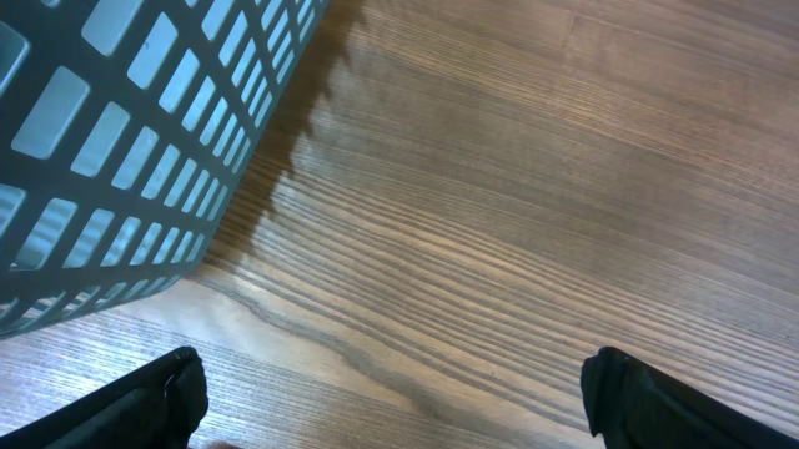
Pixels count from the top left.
<question>To get the tool pointing straight at the grey basket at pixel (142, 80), which way do I go and by how much? Answer in centimeters. Return JSON. Count right and up as positive.</question>
<answer>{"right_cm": -9.5, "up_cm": 5.5}</answer>
<question>How much more must the gripper move forward for its fingers to be level with the grey basket? Answer in centimeters. Return JSON.</question>
<answer>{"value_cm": 8.6}</answer>
